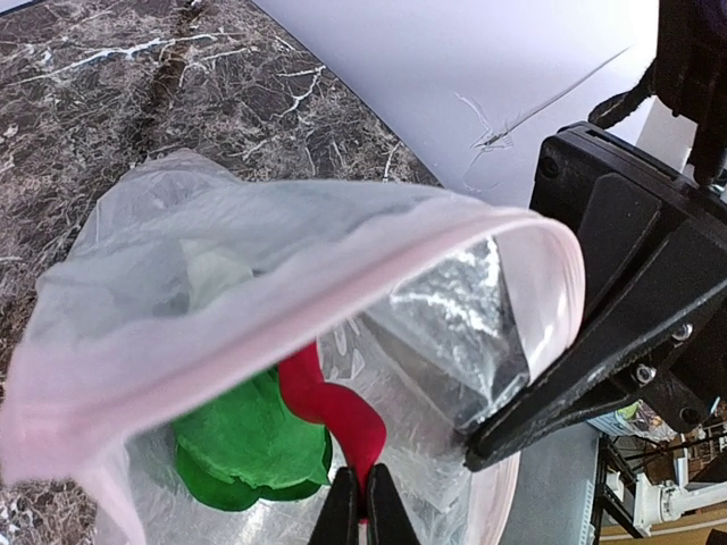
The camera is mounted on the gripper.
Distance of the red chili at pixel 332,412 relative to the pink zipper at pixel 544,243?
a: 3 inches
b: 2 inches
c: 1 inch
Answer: a
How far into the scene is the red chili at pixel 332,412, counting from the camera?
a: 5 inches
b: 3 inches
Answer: a
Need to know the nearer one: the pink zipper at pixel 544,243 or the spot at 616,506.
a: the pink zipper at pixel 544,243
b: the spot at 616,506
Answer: a
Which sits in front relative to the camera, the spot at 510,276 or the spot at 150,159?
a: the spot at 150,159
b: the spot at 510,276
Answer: b
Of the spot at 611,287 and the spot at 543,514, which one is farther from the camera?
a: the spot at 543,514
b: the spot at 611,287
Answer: a
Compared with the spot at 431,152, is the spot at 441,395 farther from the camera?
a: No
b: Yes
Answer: a
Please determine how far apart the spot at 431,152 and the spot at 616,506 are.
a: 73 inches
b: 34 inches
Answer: b
